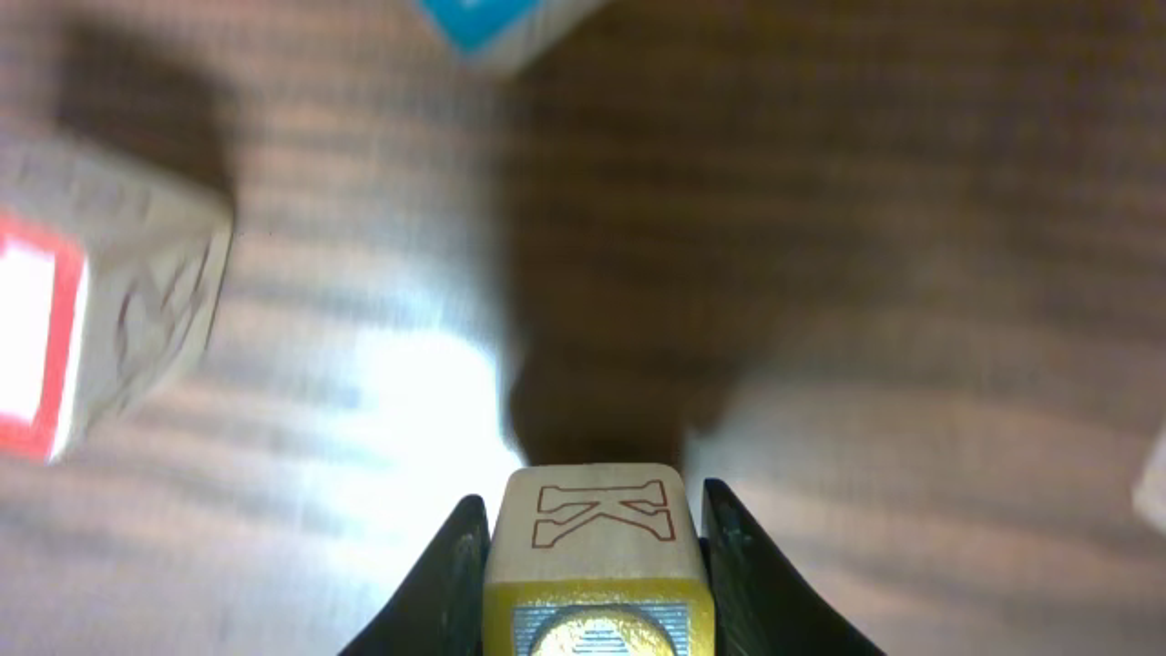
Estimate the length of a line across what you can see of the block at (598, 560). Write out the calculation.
True span ≈ 2.9 cm
Edges: (489, 560), (700, 560)
Span in the image = 700 - 489 = 211 px
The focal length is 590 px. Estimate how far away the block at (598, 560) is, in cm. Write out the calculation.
Distance = focal length * true span / span in the image = 590 * 2.9 / 211 = 8.1 cm
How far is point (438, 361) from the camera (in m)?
0.104
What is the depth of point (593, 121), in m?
0.089
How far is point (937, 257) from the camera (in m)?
0.094
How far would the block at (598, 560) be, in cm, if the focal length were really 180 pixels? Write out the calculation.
Distance = focal length * true span / span in the image = 180 * 2.9 / 211 = 2.5 cm
